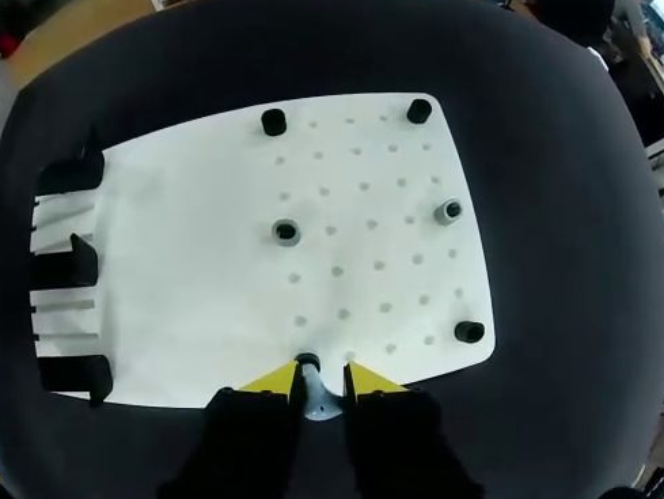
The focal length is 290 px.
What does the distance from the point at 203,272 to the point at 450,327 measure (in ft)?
0.407

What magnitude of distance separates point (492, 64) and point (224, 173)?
220 millimetres

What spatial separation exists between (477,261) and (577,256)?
98 mm

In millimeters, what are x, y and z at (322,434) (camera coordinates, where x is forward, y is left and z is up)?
(123, 5, -92)

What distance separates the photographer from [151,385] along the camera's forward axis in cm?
11.7

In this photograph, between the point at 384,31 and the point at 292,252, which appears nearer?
the point at 292,252

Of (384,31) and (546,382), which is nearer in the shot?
(546,382)

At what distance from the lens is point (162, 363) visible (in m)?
0.120

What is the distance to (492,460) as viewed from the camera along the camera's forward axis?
4.83 inches

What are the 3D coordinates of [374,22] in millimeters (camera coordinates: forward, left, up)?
(171, -32, 178)

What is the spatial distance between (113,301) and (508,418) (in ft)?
0.786

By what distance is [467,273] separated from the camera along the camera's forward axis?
5.37 inches

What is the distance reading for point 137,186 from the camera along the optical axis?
13.5cm

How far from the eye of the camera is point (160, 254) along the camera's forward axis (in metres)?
0.129

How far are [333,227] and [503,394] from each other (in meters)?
0.137

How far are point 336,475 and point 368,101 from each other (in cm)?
21.0

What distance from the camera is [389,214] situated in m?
0.139

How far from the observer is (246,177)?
0.454 feet

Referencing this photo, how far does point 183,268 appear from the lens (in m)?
0.129

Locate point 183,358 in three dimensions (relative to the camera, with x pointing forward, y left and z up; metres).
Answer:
(0.121, 0.073, -0.053)
